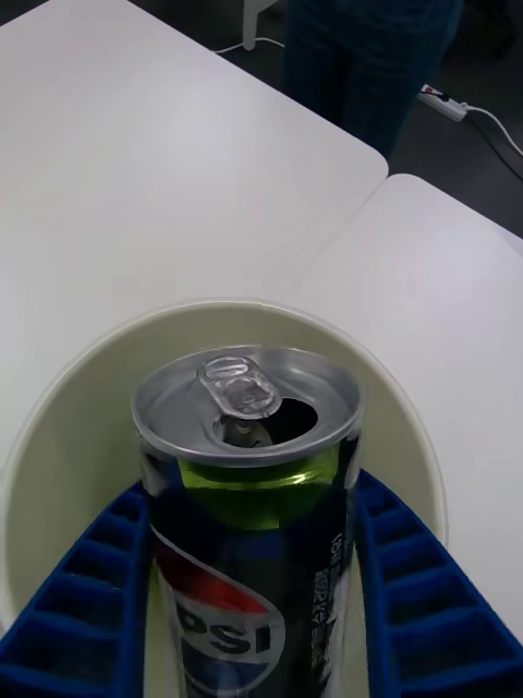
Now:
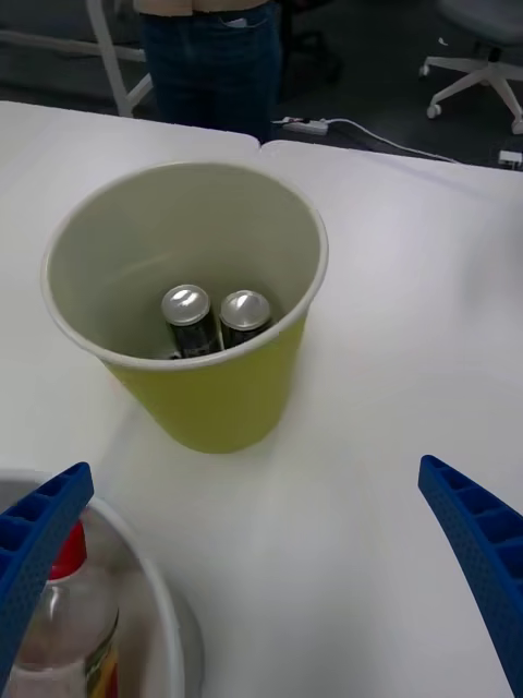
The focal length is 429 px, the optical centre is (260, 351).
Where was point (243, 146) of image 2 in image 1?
[367, 170]
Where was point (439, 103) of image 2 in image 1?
out of view
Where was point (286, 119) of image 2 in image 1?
[424, 87]
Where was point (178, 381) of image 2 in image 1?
out of view
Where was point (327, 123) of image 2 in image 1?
[467, 110]
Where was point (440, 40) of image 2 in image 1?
out of view
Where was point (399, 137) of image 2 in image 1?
out of view
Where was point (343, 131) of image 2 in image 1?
[481, 125]
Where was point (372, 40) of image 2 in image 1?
out of view
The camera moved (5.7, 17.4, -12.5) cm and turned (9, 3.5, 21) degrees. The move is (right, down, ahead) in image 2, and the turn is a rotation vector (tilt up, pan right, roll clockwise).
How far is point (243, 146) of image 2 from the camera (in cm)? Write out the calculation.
Same point in image 1: (367, 170)
Lens distortion: small
Corrected for the turn = (367, 170) rotated by (-9, -3.5, -21) degrees = (280, 225)
Shift in y = 225 - 146 = 79 px
Pixels from centre = 225 - 351 = -126 px
Depth = (focal length * move down - pixels from centre * move ahead) / shift = (429 * 17.4 - (-126) * (-12.5)) / 79 = (7464.6 - 1575) / 79 = 5889.6 / 79 = 74.6 cm
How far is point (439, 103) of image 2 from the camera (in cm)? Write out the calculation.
Same point in image 1: out of view, so can't triangulate
Estimated depth ≈ 216.3 cm
